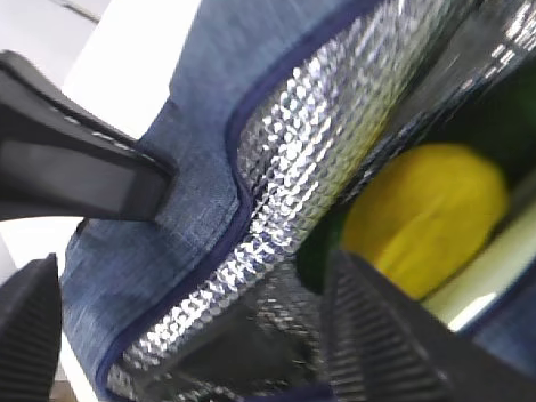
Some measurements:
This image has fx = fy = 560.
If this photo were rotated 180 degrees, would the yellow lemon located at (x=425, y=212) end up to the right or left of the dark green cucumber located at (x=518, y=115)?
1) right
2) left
1) right
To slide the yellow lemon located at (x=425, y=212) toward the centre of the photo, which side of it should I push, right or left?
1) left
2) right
2) right
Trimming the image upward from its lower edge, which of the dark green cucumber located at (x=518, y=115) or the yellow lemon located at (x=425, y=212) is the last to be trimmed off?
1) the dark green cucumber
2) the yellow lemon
1) the dark green cucumber
